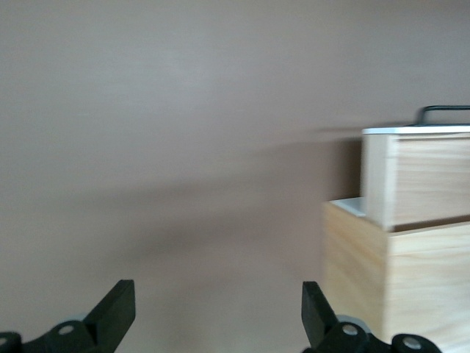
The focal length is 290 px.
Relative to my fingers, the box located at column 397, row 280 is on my right.
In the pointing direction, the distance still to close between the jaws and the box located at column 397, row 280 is 27 cm.
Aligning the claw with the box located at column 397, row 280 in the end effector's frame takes 26 cm to the right and 12 cm down.
